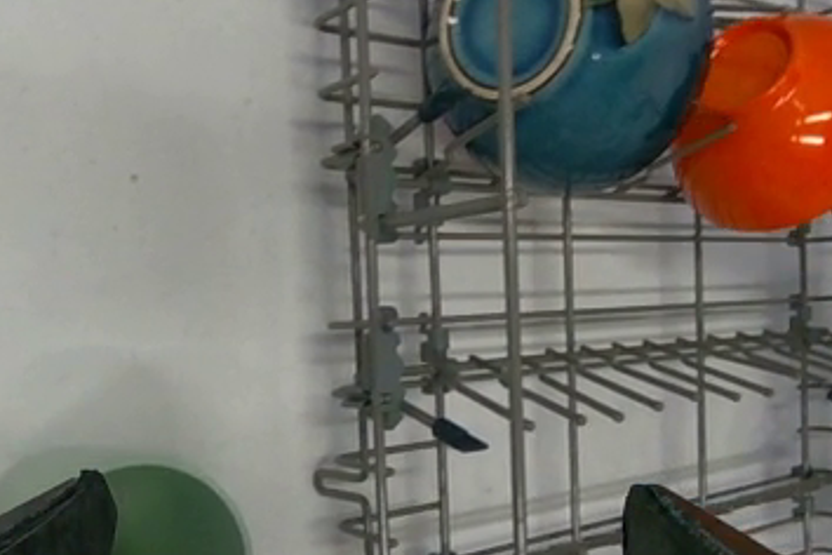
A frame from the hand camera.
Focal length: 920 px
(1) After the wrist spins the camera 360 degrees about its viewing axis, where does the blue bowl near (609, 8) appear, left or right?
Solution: Right.
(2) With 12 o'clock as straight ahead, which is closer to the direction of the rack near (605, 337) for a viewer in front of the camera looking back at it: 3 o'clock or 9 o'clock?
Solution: 9 o'clock.
